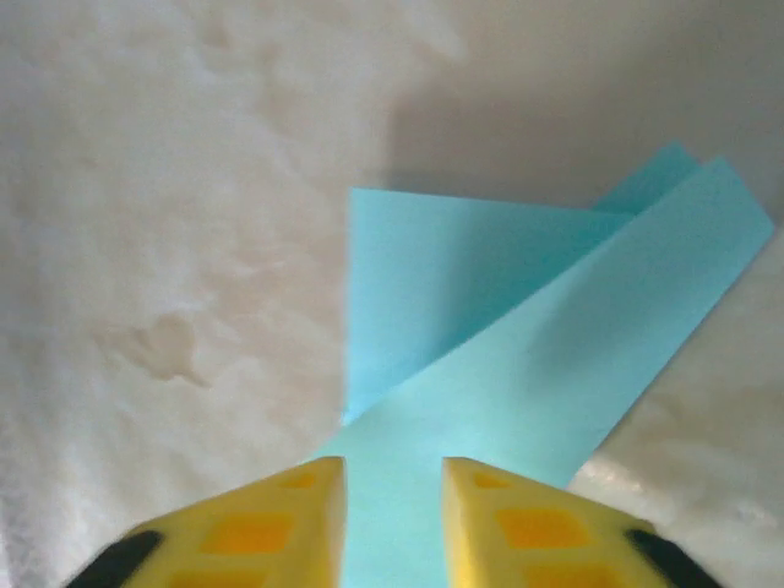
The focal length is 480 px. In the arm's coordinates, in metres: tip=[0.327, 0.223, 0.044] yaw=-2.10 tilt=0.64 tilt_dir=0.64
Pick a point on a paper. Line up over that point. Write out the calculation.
Paper: at (523, 401)
Spot straight below the gripper: (447, 436)
Offset right in the picture ≈ 0.017 m
Offset up in the picture ≈ 0.012 m
Picture right, in the arm's axes = (cos(yaw), sin(yaw)) = (cos(-2.10), sin(-2.10)) = (-0.505, -0.863)
Picture up, in the arm's axes = (-sin(yaw), cos(yaw)) = (0.863, -0.505)
Move = offset right * picture right + offset up * picture up = 0.017 * (-0.505, -0.863) + 0.012 * (0.863, -0.505) = (0.002, -0.021) m
Goal = tip + move = (0.327, 0.223) + (0.002, -0.021) = (0.329, 0.202) m
Length of the move = sqrt(0.002^2 + (-0.021)^2) = 0.021 m
Lined up before moving (within 0.02 m)? 0.021 >= 0.02, so no
